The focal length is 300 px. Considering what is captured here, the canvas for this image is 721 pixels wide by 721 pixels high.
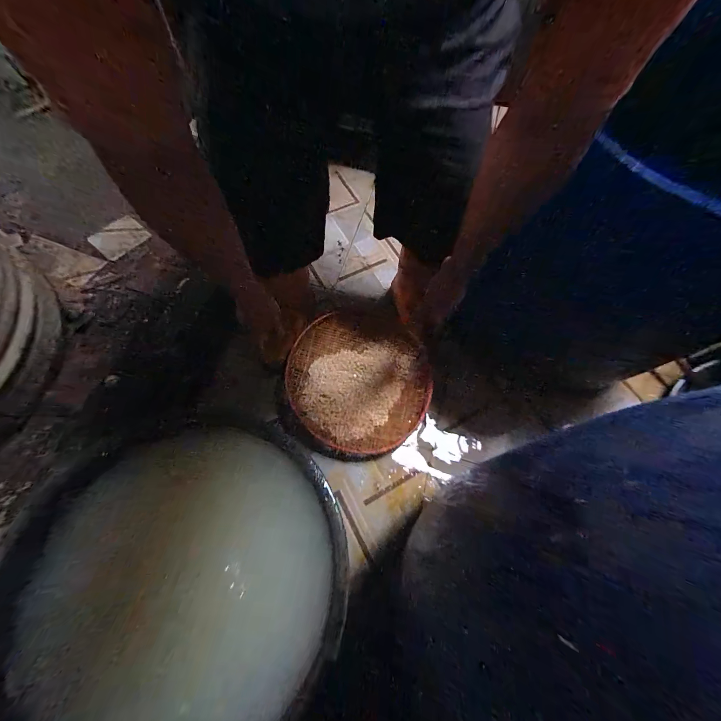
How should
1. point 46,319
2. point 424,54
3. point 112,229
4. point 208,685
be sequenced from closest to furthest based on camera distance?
point 208,685
point 424,54
point 46,319
point 112,229

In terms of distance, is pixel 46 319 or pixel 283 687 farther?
pixel 46 319

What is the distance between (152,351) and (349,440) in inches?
20.64

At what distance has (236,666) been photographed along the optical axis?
39.2cm

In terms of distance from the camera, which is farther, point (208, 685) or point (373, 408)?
point (373, 408)

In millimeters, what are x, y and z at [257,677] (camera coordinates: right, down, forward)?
(-134, 410, 394)

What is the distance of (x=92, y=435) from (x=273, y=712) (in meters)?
0.57

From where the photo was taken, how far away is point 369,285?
103.0 cm

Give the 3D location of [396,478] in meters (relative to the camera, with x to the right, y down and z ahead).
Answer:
(0.091, 0.299, 0.771)

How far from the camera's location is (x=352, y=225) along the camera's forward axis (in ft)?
3.85

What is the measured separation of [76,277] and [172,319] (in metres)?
0.34

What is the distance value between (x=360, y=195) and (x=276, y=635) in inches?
49.04

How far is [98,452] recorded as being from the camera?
615 millimetres

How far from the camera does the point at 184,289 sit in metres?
0.80

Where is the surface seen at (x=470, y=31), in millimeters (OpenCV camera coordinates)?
(140, -419, 388)

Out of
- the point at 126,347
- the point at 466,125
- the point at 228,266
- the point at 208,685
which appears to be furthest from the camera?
the point at 228,266

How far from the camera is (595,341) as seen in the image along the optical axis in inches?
17.65

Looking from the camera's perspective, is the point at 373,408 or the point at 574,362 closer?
the point at 574,362

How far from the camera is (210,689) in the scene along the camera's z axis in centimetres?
37.1

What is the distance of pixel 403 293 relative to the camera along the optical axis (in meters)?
0.83

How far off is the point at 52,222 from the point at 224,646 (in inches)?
48.25

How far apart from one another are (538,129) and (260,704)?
0.91 m

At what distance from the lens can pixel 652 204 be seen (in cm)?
39.8
